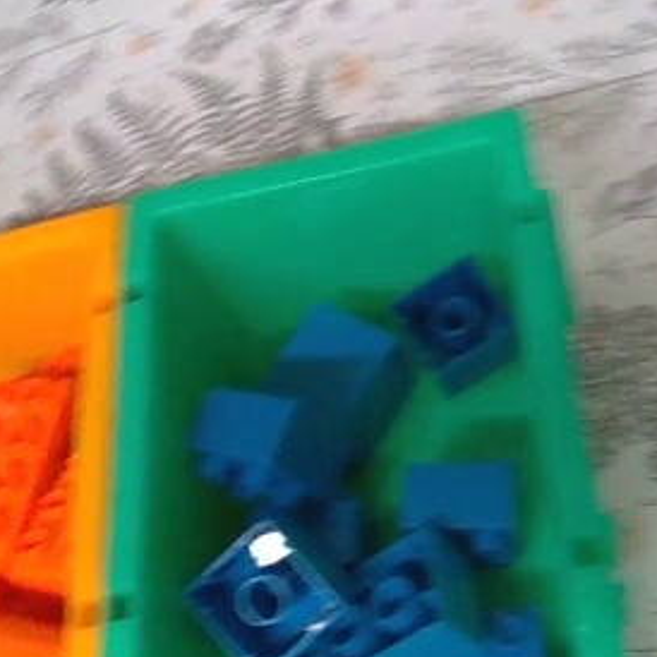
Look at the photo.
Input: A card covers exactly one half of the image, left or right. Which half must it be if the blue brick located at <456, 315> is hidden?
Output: Right
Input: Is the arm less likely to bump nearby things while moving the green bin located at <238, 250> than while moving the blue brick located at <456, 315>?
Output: No
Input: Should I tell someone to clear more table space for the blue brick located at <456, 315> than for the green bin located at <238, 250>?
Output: No
